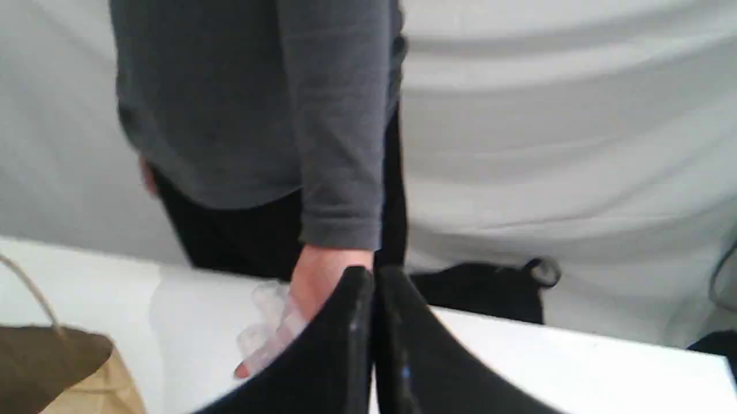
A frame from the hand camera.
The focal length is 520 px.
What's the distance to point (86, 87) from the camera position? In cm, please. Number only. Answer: 105.0
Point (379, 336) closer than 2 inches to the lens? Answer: No
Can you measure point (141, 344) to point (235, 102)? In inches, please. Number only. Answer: 13.8
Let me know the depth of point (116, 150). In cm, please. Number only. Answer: 112.5
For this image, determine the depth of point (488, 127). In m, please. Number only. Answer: 1.111
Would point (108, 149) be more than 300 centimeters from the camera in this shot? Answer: No
